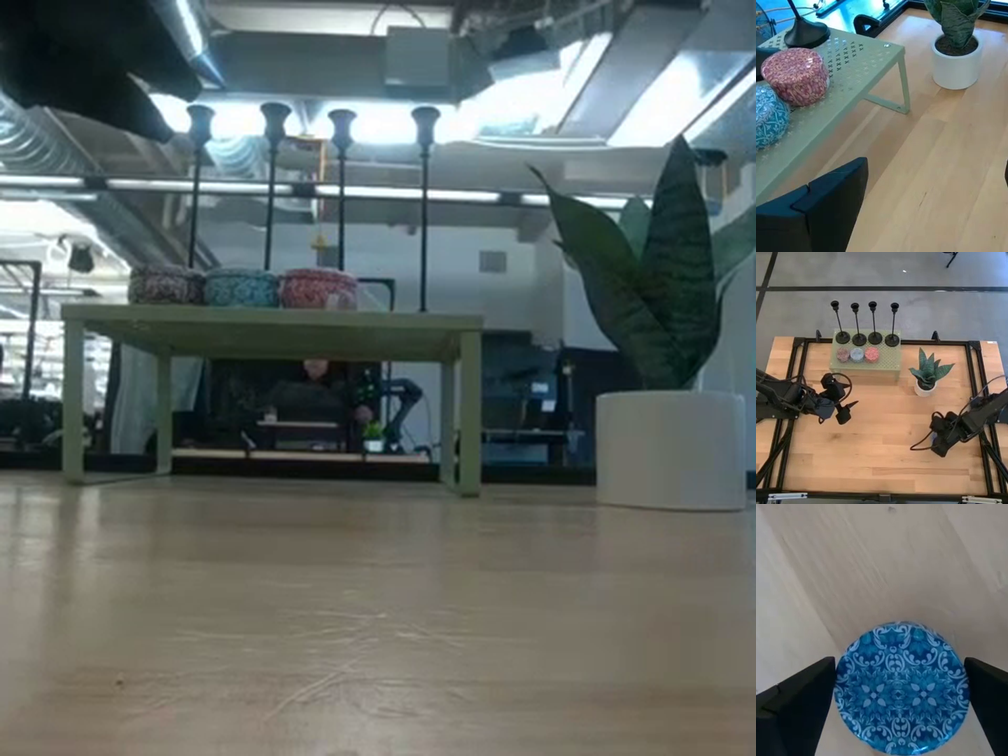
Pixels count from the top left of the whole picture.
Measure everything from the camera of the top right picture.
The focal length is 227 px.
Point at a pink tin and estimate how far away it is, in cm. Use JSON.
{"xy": [794, 73], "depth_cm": 22.8}
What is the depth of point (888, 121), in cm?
41.5
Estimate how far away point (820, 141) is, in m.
0.23
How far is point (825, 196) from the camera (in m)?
0.07
